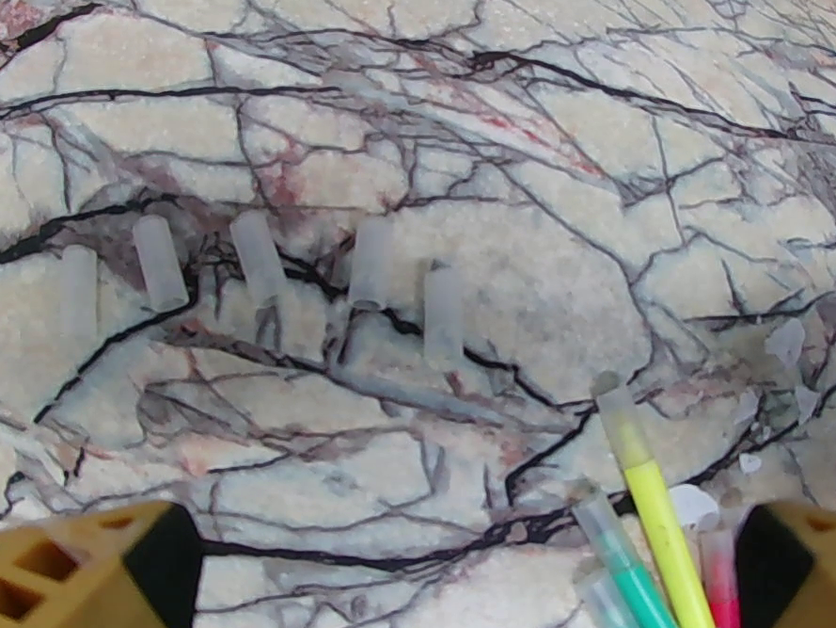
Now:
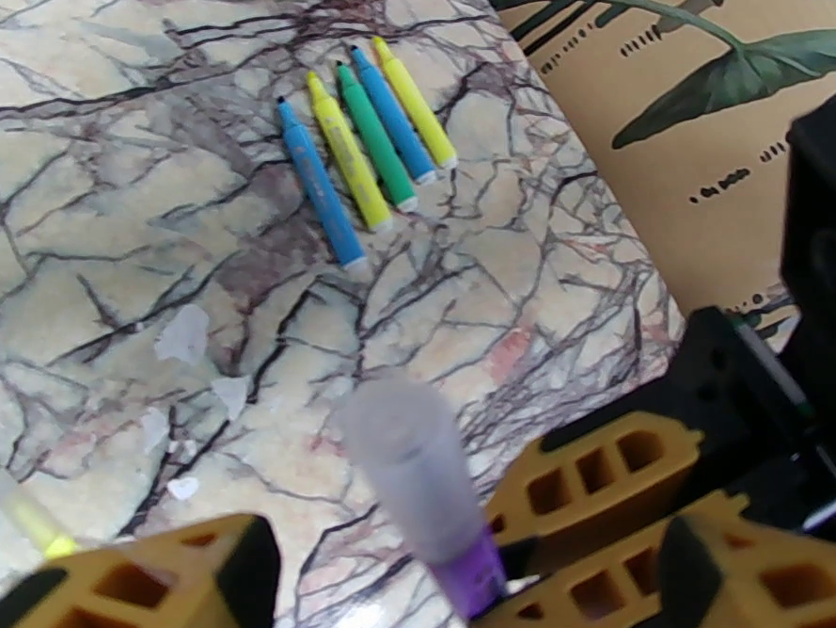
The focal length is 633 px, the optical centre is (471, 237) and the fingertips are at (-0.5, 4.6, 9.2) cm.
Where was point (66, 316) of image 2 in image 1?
[707, 288]
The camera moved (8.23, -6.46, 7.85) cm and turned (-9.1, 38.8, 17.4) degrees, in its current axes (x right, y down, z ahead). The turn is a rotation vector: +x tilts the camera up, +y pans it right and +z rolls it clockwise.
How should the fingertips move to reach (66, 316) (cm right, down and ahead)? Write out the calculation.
Same point in image 1: (707, 288)
Lens distortion: too large to triangulate
Depth ≈ 23.6 cm
Right of the camera ≈ -18.2 cm
Down from the camera ≈ 3.6 cm
Offset = (right, down, depth) - fingertips = (-18.2, 3.6, 23.6) - (-0.5, 4.6, 9.2) = (-17.7, -1.0, 14.4) cm
Is that point where the fingertips would close? no
